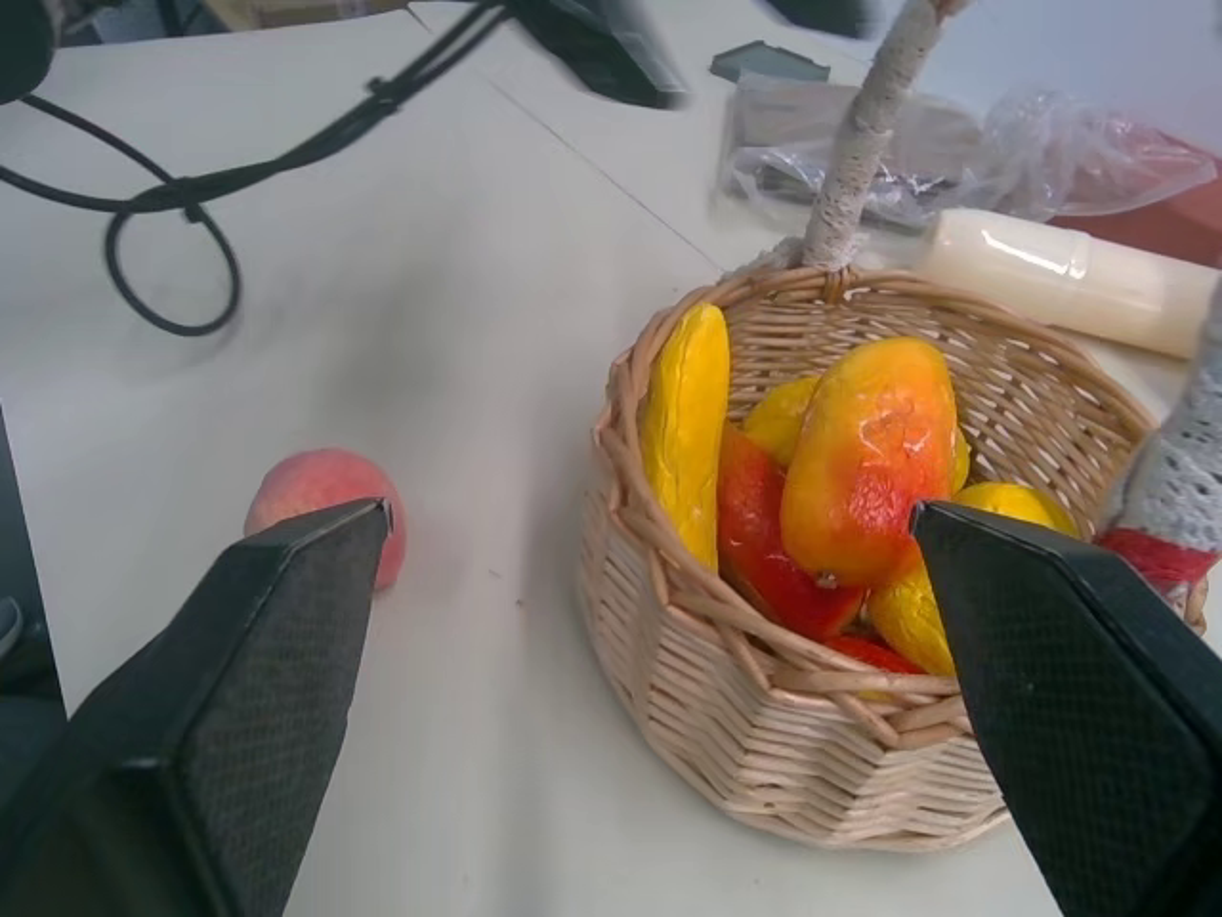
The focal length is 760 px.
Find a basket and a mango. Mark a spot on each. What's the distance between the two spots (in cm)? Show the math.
Basket: at (757, 711), depth ≈ 19.2 cm
Mango: at (875, 444), depth ≈ 24.3 cm
Gap across the image ≈ 8.4 cm
Depth gap = 24.3 - 19.2 = 5.1 cm
Total distance = sqrt(gap across the image^2 + depth gap^2) = sqrt(8.4^2 + 5.1^2) = 9.8 cm
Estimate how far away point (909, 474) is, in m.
0.238
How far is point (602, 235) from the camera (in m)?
0.487
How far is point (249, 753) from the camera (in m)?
0.061
